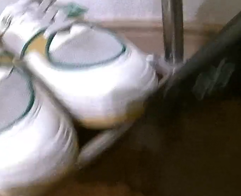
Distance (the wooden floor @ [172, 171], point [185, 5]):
8 inches.
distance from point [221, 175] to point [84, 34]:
8 inches.
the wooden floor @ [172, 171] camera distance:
11 inches.
